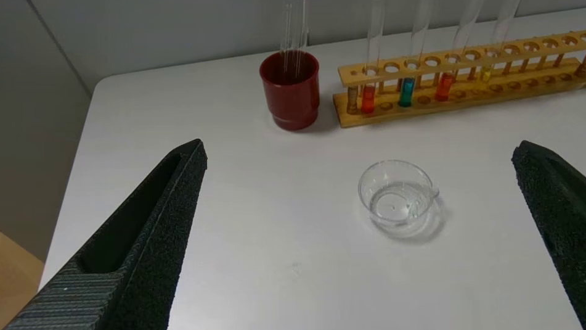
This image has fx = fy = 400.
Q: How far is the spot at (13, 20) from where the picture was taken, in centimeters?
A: About 63.5 centimeters
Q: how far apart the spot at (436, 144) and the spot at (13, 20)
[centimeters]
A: About 65.6 centimeters
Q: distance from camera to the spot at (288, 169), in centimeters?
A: About 53.9 centimeters
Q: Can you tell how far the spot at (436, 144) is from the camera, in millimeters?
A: About 535 millimeters
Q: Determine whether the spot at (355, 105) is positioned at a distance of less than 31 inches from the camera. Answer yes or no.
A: Yes
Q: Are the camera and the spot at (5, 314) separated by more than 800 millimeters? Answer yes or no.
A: Yes
